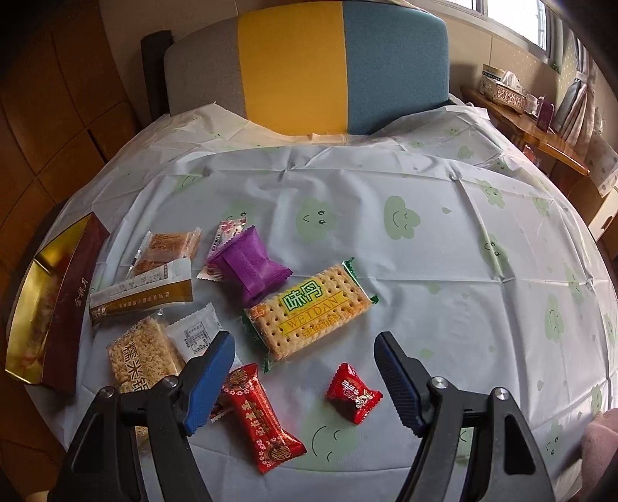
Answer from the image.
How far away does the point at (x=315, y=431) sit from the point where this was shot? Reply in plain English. The range from the camera to the point at (x=315, y=431) is 5.7 in.
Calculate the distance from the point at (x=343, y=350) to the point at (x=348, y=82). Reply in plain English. The distance from the point at (x=343, y=350) to the point at (x=348, y=82) is 32.5 in.
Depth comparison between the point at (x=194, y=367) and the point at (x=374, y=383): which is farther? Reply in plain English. Between the point at (x=194, y=367) and the point at (x=374, y=383), the greater distance from the camera belongs to the point at (x=374, y=383).
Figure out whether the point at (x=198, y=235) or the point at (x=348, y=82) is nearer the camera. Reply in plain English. Looking at the point at (x=348, y=82) and the point at (x=198, y=235), what sits nearer the lens is the point at (x=198, y=235).
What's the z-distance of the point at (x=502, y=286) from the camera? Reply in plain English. Measured from the camera, the point at (x=502, y=286) is 7.5 in away.
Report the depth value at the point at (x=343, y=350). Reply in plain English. The point at (x=343, y=350) is at a depth of 7.1 in.
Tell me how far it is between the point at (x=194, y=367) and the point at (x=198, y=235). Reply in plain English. The distance of the point at (x=194, y=367) from the point at (x=198, y=235) is about 8.0 in.
